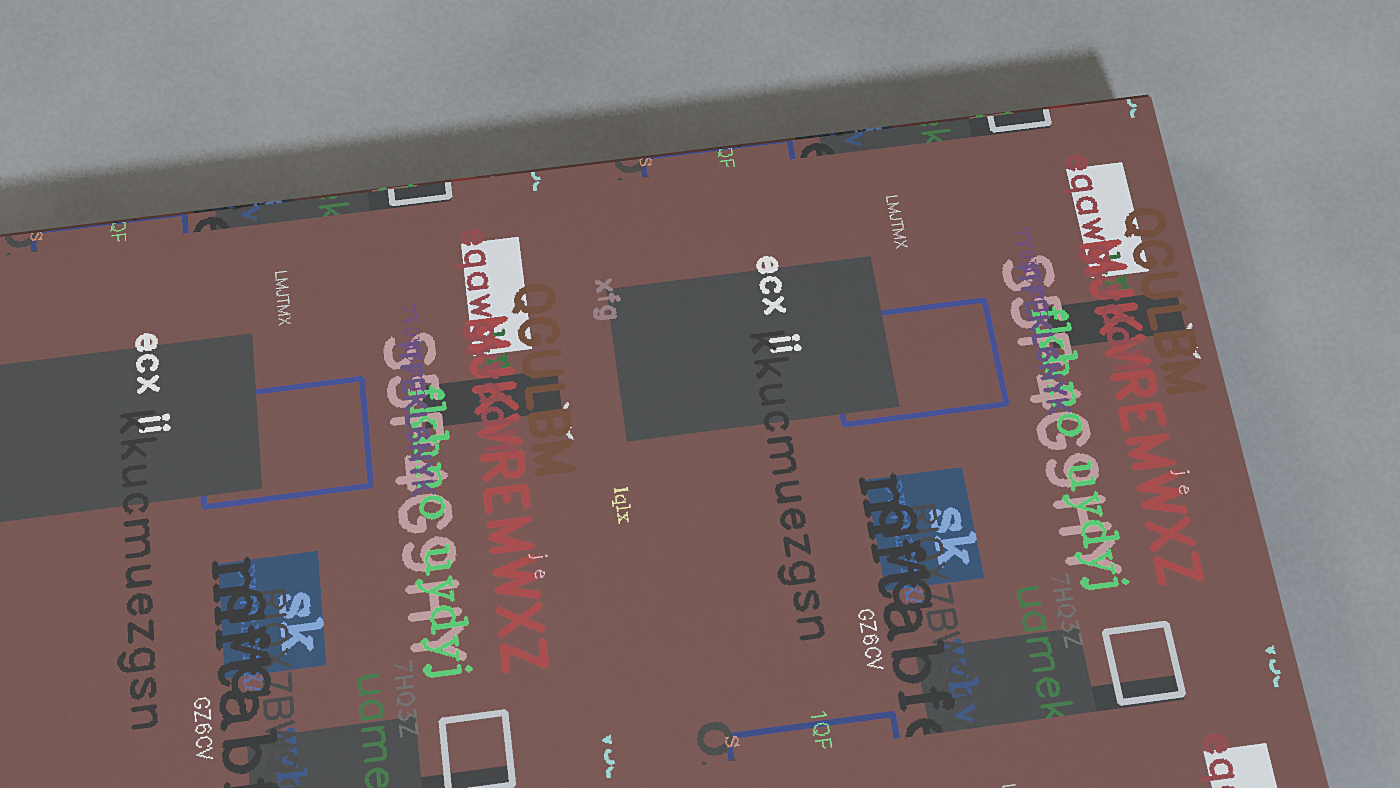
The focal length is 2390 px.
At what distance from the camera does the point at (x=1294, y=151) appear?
35.0 centimeters
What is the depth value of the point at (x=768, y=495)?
31.1 centimeters
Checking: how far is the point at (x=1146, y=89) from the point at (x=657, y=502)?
10.3 centimeters
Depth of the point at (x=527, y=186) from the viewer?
33.1 centimeters
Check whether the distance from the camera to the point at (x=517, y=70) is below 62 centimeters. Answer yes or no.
yes
